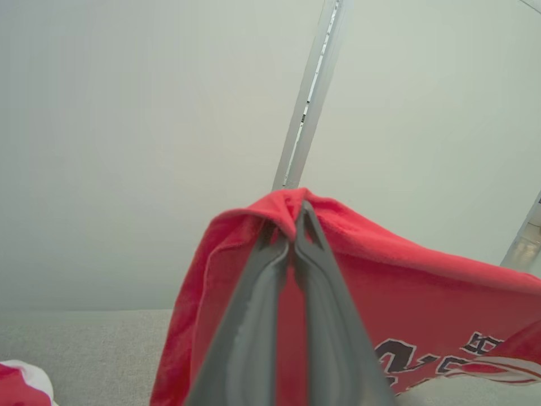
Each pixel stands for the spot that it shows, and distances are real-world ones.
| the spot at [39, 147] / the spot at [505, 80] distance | 1378 mm. |
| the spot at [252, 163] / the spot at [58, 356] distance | 528 mm. |
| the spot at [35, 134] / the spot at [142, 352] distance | 476 mm. |
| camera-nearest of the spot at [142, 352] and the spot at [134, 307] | The spot at [142, 352]. |
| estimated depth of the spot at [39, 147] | 555 mm. |
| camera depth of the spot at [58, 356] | 360 mm. |
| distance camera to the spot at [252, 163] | 725 mm. |
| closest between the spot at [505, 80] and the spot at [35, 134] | The spot at [35, 134]. |
